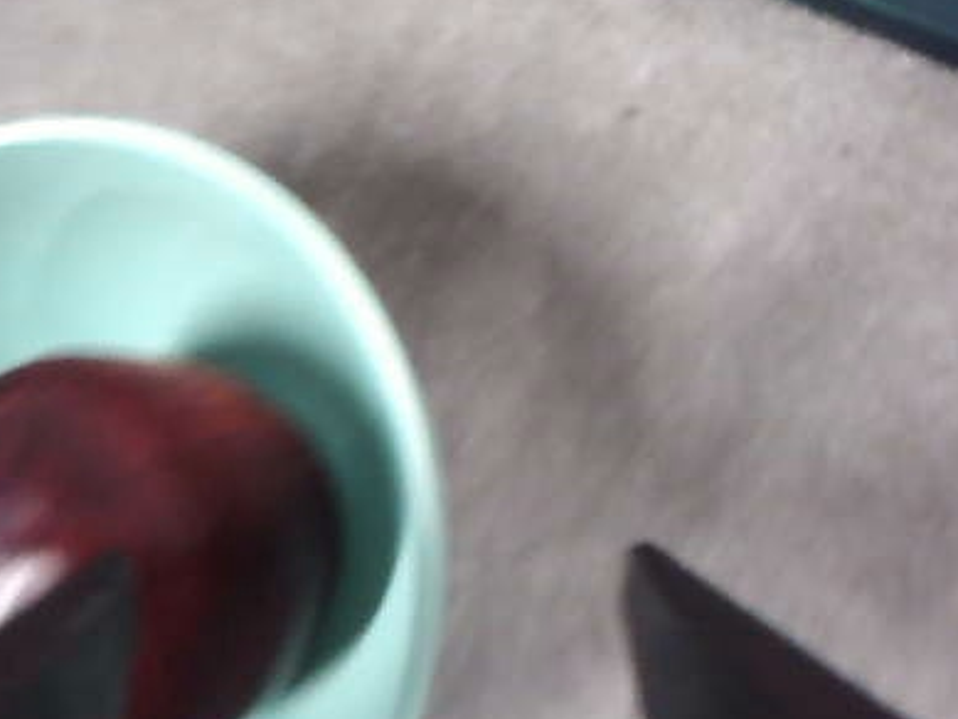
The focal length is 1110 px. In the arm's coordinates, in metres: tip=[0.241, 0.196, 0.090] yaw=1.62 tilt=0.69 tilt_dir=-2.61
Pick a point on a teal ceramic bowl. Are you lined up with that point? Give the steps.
Teal ceramic bowl: pixel (40, 235)
Spot straight below the gripper: (436, 583)
Error right in the image ≈ -0.069 m
Error up in the image ≈ 0.054 m
Image right, in the arm's axes = (cos(yaw), sin(yaw)) = (cos(1.62), sin(1.62)) = (-0.049, 0.999)
Image up, in the arm's axes = (-sin(yaw), cos(yaw)) = (-0.999, -0.049)
Move = error right × image right + error up × image up = -0.069 × (-0.049, 0.999) + 0.054 × (-0.999, -0.049) = (-0.051, -0.072) m
Goal = tip + move = (0.241, 0.196) + (-0.051, -0.072) = (0.190, 0.124) m
Length of the move = √((-0.051)² + (-0.072)²) = 0.088 m
Lined up (within 0.02 m)? 0.088 ≥ 0.02, so no
